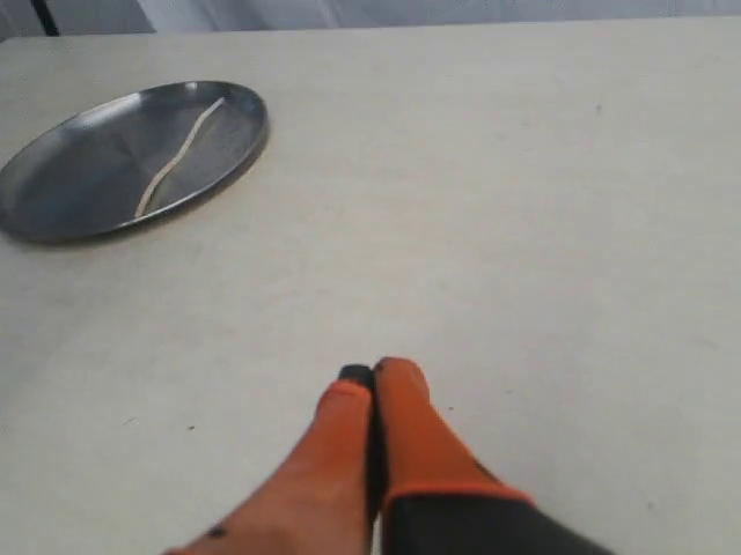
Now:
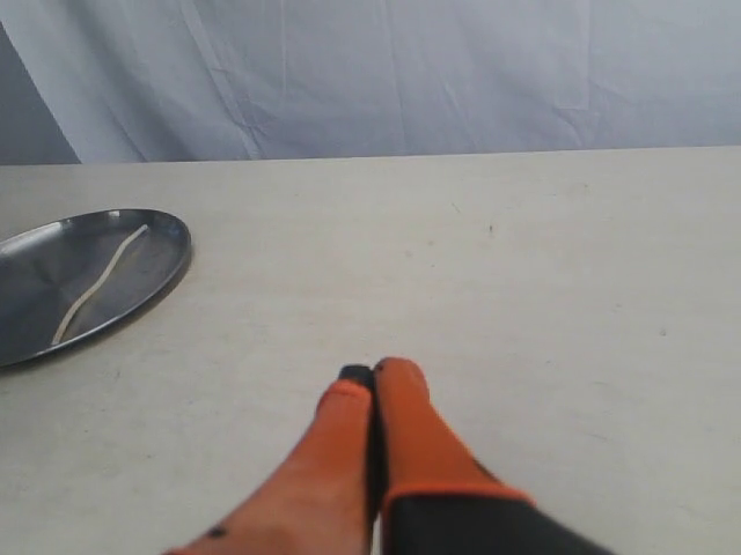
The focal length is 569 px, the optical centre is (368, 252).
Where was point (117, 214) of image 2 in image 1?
[194, 86]
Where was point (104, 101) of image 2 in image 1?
out of view
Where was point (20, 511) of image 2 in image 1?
[109, 375]
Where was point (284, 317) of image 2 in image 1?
[362, 200]
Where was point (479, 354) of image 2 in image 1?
[577, 250]
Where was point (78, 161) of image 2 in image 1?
[153, 30]
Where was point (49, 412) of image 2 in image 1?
[134, 282]
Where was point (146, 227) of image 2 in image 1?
[223, 100]
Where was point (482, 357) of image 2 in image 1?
[580, 254]
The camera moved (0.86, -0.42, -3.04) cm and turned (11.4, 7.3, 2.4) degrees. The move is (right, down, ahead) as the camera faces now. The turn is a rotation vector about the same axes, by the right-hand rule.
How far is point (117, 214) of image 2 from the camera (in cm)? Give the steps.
In image 1: (194, 86)
Lens distortion: small
With the camera's turn undone = (194, 86) rotated by (-11.4, -7.3, -2.4) degrees = (114, 208)
Disparity in y = 208 - 214 = -6 px, too small to triangulate
Estimated depth ≈ 65.2 cm
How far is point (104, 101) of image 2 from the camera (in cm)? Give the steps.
In image 1: out of view, so can't triangulate
Estimated depth ≈ 101.0 cm
